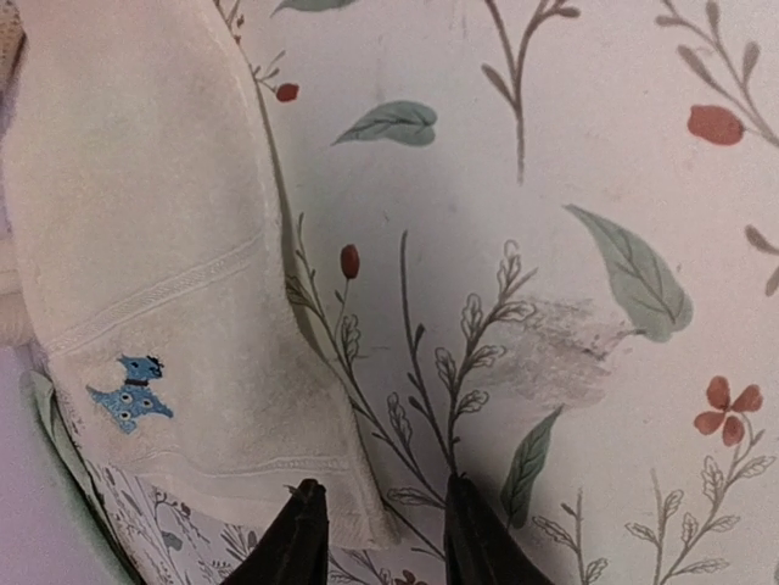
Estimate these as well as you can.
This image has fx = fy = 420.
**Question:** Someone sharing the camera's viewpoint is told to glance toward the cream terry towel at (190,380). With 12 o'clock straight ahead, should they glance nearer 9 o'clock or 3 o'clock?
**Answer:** 9 o'clock

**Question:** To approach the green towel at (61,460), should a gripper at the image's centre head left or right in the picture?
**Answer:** left

